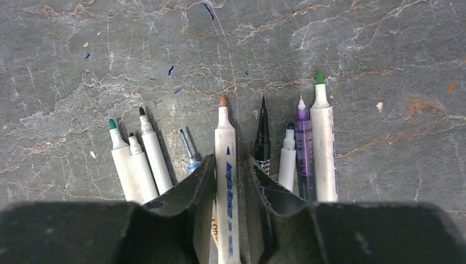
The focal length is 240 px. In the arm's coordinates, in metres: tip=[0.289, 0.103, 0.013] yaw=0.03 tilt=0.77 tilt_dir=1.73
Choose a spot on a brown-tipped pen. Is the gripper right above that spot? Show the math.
Brown-tipped pen: pixel (224, 132)
Going straight down, the gripper lands at: (229, 159)
Offset right in the image ≈ -0.002 m
Offset up in the image ≈ 0.018 m
Image right, in the arm's axes = (cos(yaw), sin(yaw)) = (cos(0.03), sin(0.03)) = (1.000, 0.030)
Image up, in the arm's axes = (-sin(yaw), cos(yaw)) = (-0.030, 1.000)
Move = offset right × image right + offset up × image up = -0.002 × (1.000, 0.030) + 0.018 × (-0.030, 1.000) = (-0.003, 0.018) m
New position = tip + move = (0.289, 0.103) + (-0.003, 0.018) = (0.286, 0.121) m
Distance to move = √((-0.003)² + 0.018²) = 0.018 m
Lined up (within 0.02 m)? 0.018 < 0.02, so yes
